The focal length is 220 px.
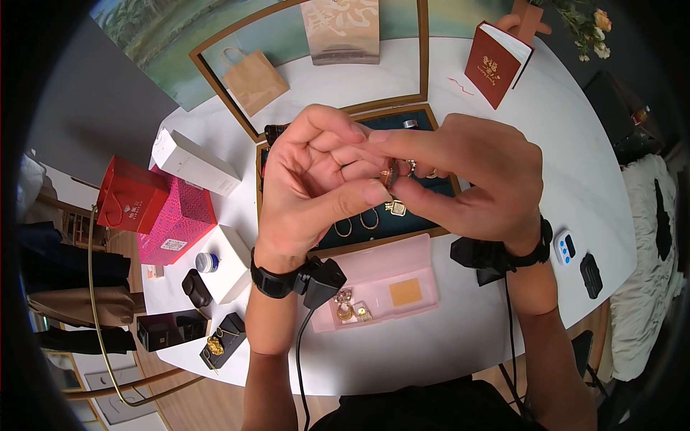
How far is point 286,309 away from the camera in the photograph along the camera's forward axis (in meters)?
0.247

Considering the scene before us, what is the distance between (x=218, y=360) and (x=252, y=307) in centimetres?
27.3

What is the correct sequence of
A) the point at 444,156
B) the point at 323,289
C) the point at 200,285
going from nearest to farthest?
the point at 444,156 → the point at 323,289 → the point at 200,285

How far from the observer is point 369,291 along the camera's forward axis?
352mm

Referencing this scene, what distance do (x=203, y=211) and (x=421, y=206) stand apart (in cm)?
44.6

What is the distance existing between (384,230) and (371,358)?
22.6 cm

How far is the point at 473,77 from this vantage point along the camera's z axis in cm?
38.2

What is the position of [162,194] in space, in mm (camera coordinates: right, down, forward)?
(-417, -59, 337)

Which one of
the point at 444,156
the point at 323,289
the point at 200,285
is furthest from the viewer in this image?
the point at 200,285

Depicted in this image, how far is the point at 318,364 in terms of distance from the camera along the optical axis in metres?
0.346

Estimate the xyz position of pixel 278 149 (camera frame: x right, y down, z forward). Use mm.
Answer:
(-55, -52, 143)

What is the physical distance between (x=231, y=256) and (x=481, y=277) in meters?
0.430

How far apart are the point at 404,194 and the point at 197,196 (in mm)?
453

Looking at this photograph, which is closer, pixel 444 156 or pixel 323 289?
pixel 444 156

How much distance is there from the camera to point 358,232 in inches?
14.16

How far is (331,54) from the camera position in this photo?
1.412 ft

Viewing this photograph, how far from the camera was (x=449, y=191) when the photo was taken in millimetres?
131

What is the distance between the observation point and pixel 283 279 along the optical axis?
8.15 inches

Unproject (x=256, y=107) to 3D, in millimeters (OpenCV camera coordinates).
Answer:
(-266, -308, 492)

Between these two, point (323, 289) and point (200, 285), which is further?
point (200, 285)

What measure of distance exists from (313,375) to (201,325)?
267 millimetres

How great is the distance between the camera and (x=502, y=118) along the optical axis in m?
0.362
